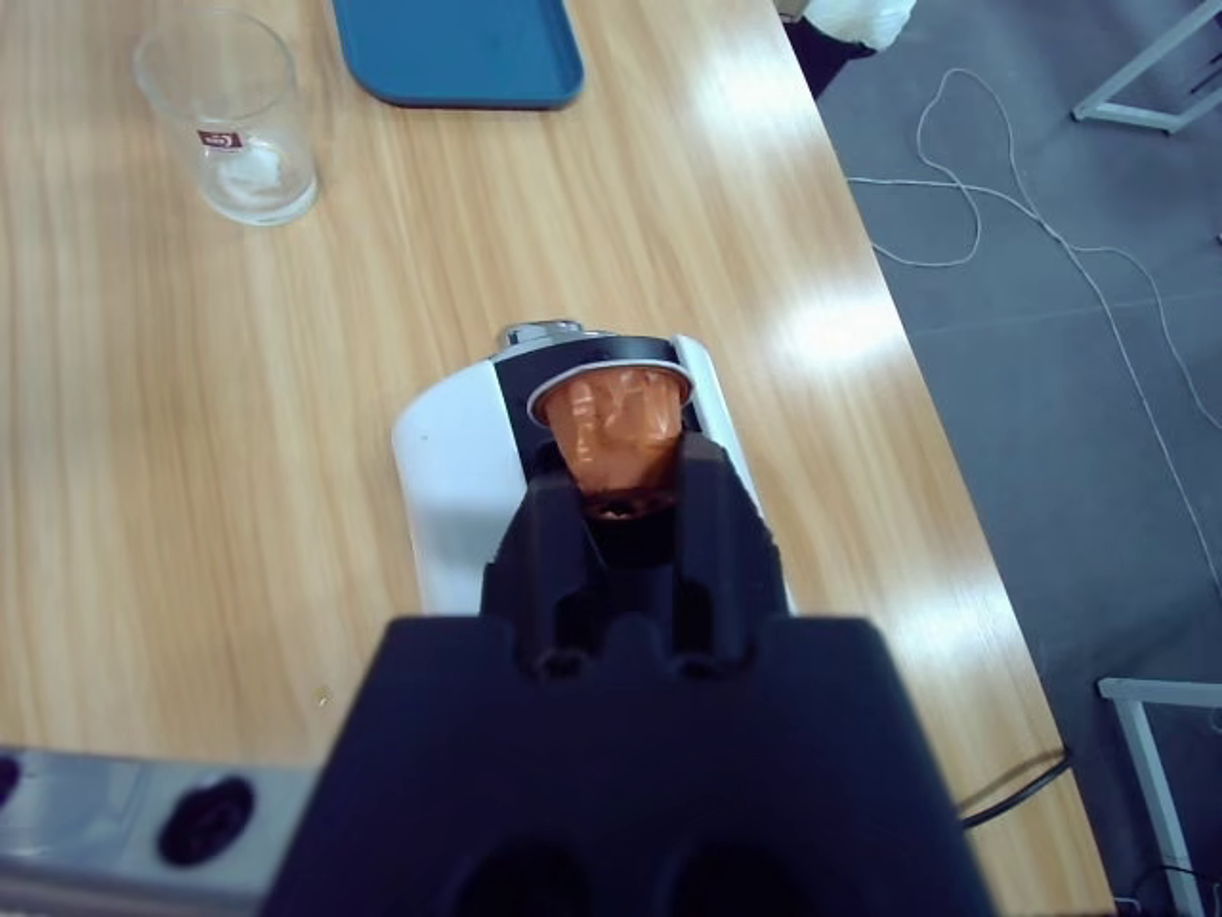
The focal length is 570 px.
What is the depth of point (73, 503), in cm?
27.7
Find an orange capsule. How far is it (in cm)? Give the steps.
Location: (617, 425)
Edge pixels: (611, 367), (611, 520)
Size in pixels = 520 - 367 = 153 px
True size ≈ 3.0 cm
Depth = focal length * true size / size in pixels = 570 * 3.0 / 153 = 11.2 cm
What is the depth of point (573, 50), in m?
0.43
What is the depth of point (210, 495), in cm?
29.7
